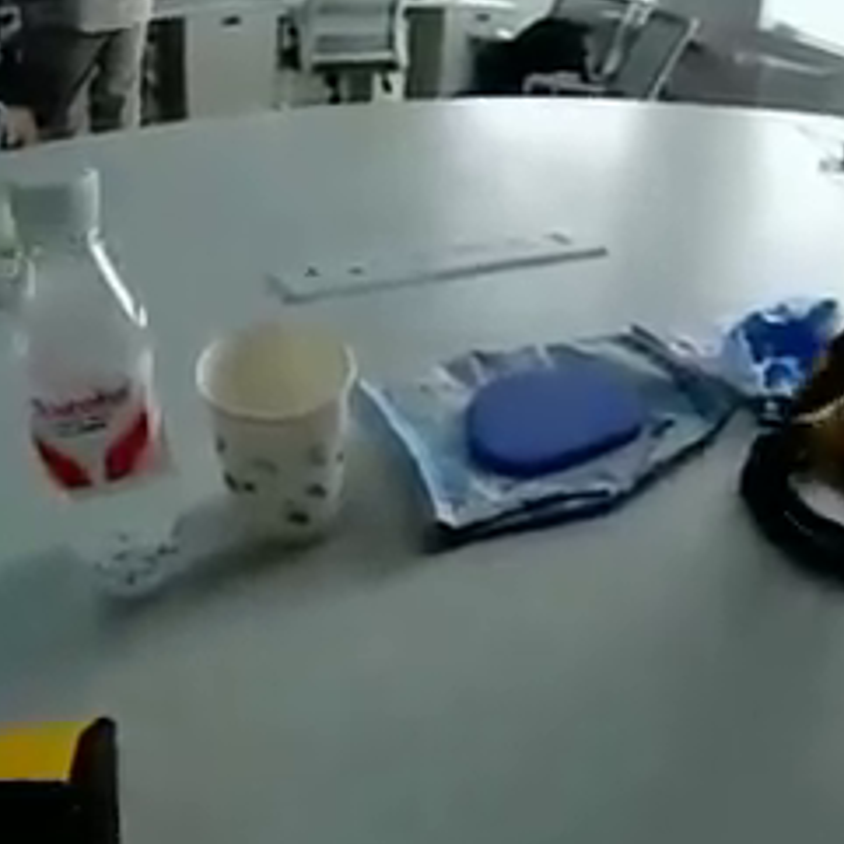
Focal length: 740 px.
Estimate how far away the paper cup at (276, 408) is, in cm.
33.2
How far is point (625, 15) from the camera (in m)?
2.468
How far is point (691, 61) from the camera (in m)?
2.399
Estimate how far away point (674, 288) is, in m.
0.600
